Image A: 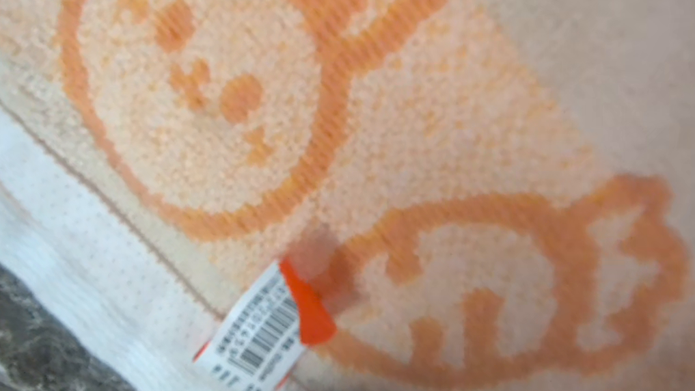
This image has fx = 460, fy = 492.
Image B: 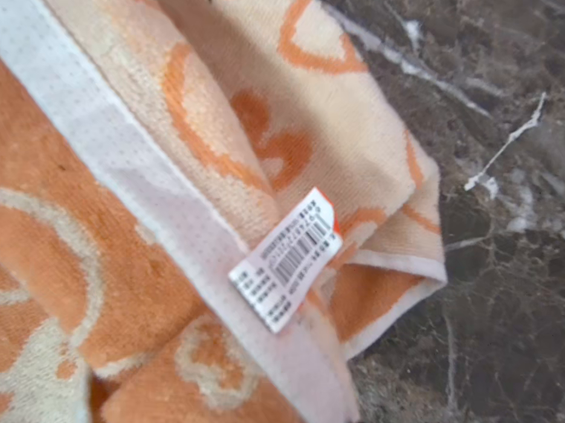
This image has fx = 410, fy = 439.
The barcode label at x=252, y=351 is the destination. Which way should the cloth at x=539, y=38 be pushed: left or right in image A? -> Left.
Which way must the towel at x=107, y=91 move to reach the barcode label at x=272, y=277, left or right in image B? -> Right.
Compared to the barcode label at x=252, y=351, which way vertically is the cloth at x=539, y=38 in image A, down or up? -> Up.
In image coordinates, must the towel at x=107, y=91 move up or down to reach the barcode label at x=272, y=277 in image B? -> Down.
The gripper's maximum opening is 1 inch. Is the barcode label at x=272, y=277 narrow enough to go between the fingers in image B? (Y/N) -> Y.
